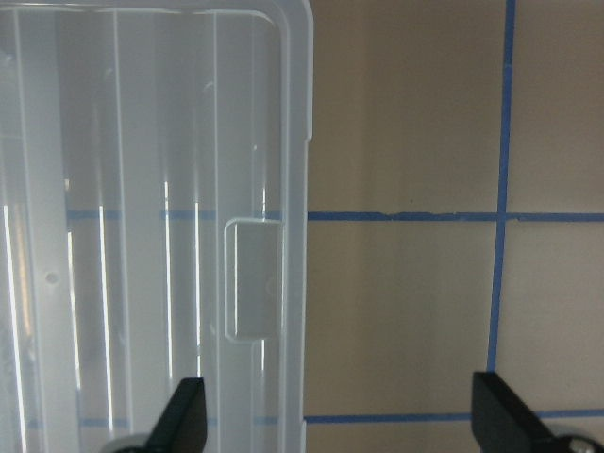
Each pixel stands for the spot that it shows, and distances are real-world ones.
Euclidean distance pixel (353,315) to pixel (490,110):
11.1 in
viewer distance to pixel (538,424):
4.4 in
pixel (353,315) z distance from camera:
20.6 in
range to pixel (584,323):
21.1 in
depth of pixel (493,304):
20.8 in
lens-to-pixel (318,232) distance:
20.0 in
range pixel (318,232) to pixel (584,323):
13.7 in
